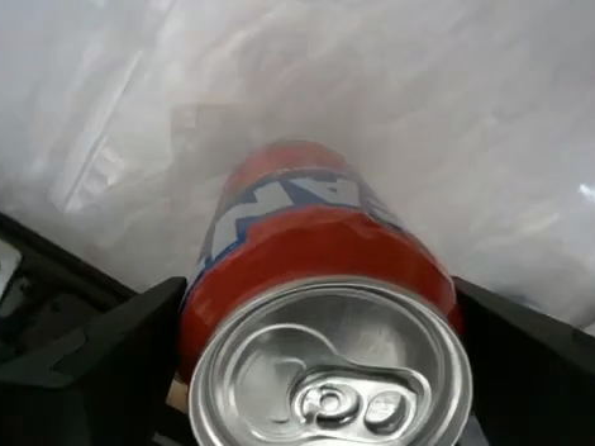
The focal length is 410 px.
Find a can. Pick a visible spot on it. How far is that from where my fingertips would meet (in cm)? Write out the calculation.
Where the fingertips would meet: pixel (307, 293), depth ~ 11.0 cm
Can: pixel (323, 355), depth ~ 7.6 cm
Forward = object depth - fingertip depth = 7.6 - 11.0 = -3.4 cm
Right of the fingertips ~ 0.0 cm
Down from the fingertips ~ 0.6 cm
Distance = sqrt(forward**2 + right**2 + down**2) = sqrt((-3.4)**2 + 0.0**2 + 0.6**2) = 3.5 cm
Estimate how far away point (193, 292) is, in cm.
8.5
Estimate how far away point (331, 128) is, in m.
0.180
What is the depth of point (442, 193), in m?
0.191
